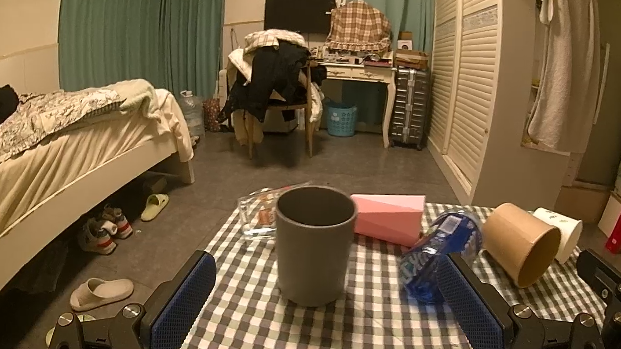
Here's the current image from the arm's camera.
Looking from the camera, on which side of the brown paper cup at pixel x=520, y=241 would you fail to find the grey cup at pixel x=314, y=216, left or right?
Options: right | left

right

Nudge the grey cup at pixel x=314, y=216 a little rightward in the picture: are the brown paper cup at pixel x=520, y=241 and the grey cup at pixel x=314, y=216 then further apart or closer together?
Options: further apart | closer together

closer together

